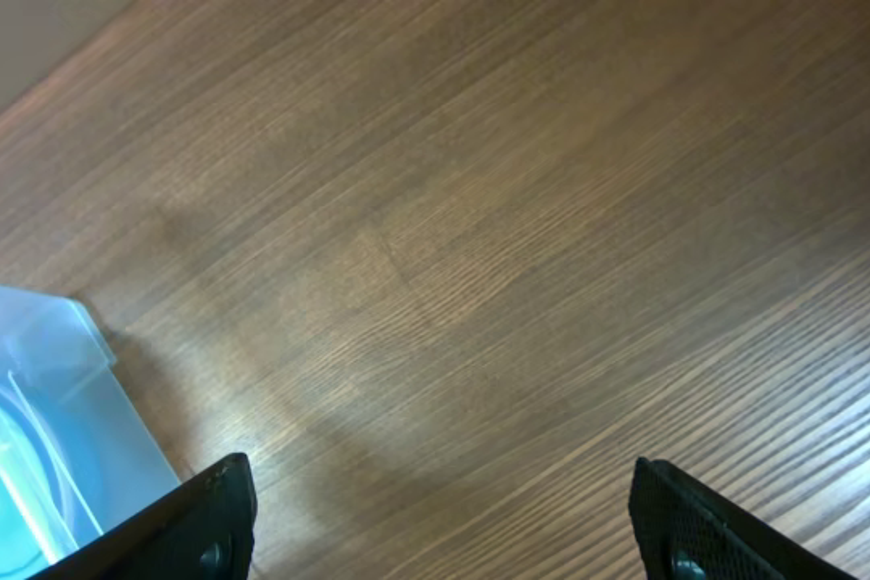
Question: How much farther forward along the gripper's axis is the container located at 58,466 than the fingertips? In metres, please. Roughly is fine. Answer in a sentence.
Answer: Moving straight along its axis, the tool tip reaches the level of the container located at 58,466 after 0.16 m.

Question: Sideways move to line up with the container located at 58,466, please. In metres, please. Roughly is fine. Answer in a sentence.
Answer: Lining my fingers up with the container located at 58,466 takes a sideways move of 0.23 m left.

